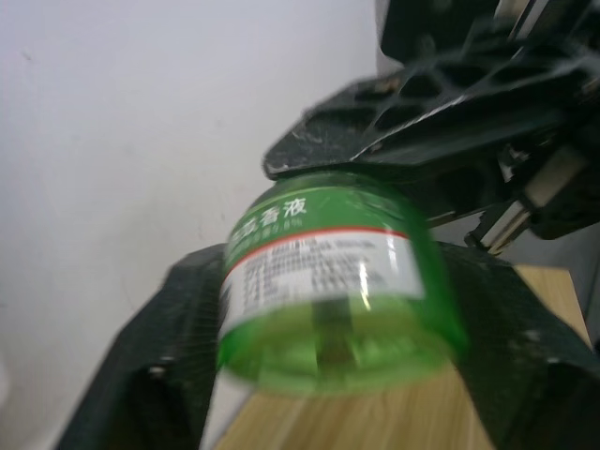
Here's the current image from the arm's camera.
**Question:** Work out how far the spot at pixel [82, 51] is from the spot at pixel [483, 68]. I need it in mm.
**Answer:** 212mm

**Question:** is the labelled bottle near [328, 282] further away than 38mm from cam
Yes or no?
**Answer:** yes

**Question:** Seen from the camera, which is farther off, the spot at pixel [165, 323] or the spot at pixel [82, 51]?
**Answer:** the spot at pixel [82, 51]

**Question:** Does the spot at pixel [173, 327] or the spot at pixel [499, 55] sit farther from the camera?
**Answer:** the spot at pixel [499, 55]

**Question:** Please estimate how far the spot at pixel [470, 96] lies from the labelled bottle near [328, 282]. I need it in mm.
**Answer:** 49mm

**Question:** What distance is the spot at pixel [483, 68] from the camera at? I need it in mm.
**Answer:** 80mm

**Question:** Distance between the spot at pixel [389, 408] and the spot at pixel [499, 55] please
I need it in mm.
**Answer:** 298mm

